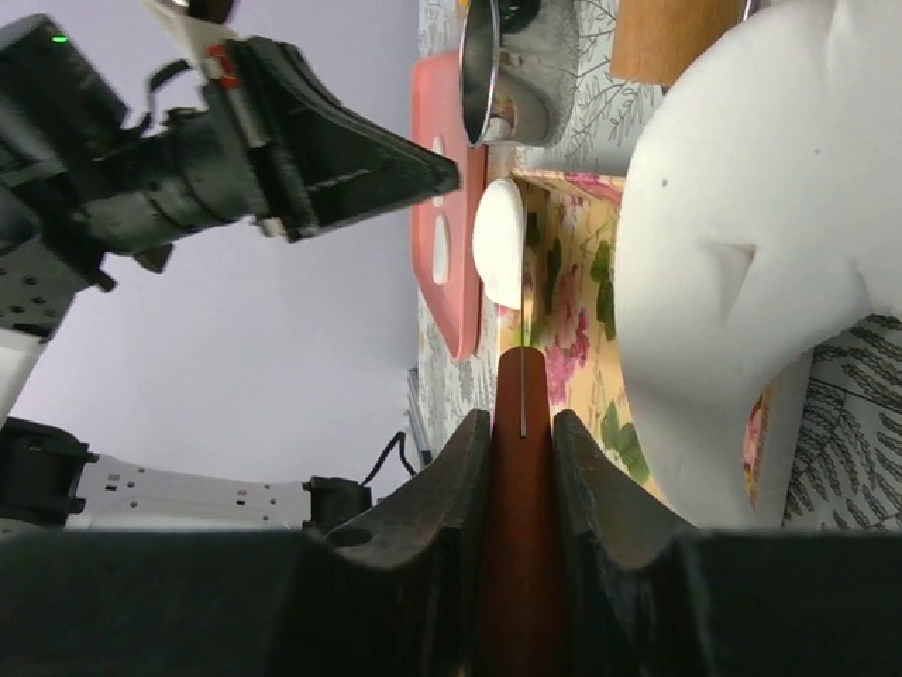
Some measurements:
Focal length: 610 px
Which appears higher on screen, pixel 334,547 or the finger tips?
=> the finger tips
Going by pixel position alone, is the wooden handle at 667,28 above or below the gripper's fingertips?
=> above
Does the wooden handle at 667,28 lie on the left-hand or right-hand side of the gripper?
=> right
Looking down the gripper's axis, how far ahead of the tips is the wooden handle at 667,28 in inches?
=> roughly 2.4 inches
